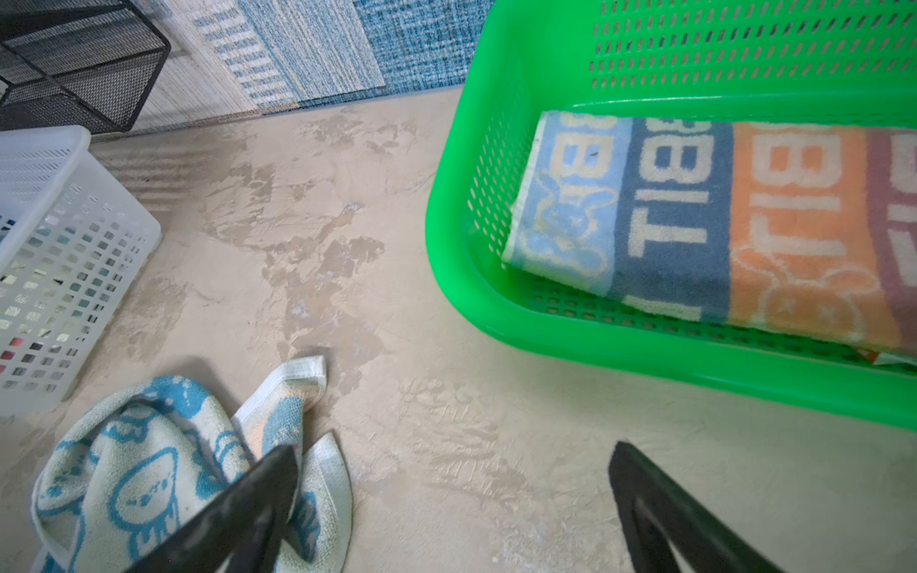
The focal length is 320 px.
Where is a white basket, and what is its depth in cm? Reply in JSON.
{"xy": [78, 231], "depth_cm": 29.1}
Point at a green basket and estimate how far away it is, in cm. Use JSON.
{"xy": [784, 60], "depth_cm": 22.3}
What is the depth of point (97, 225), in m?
0.305
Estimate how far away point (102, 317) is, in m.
0.323
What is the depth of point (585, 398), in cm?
20.0
